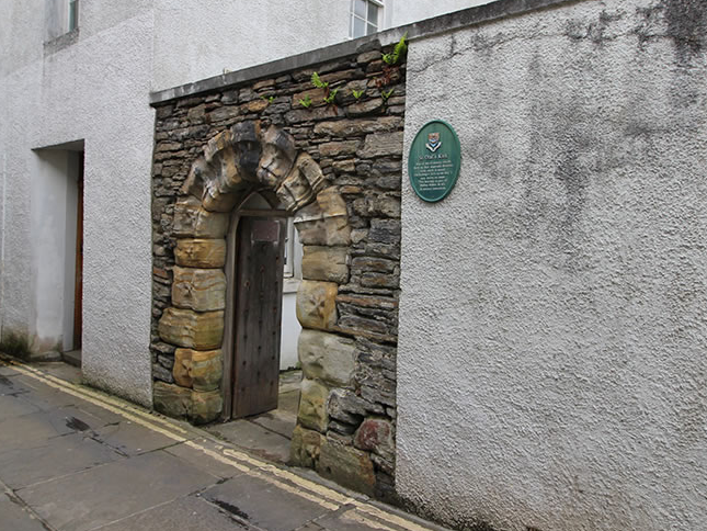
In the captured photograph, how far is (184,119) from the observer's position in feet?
18.2

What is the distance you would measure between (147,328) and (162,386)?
2.02 feet

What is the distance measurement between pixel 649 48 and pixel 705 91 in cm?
33

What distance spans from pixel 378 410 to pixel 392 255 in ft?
3.42

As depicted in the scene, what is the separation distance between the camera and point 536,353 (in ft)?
10.8

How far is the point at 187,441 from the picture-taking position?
16.9ft

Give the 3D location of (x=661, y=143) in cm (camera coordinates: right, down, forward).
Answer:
(144, -57, 290)

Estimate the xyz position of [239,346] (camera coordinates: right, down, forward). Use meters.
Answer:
(-1.13, 0.79, 5.91)

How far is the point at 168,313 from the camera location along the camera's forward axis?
5740 millimetres

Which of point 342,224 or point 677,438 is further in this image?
point 342,224

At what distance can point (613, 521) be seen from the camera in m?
3.04

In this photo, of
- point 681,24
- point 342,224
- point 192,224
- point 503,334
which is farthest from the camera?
point 192,224

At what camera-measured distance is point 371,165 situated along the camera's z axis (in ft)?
13.4

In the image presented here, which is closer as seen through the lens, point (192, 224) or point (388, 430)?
point (388, 430)

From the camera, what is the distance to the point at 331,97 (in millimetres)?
4253

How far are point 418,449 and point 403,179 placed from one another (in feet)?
5.58

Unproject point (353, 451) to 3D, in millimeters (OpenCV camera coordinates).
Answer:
(-6, 1278, 4164)

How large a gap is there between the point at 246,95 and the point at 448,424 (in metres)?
3.07

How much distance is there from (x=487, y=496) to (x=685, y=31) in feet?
8.48

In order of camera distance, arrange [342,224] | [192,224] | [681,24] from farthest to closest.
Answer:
[192,224] → [342,224] → [681,24]

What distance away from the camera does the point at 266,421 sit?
5.91 m

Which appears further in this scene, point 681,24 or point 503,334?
point 503,334

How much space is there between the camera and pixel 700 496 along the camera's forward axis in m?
2.80
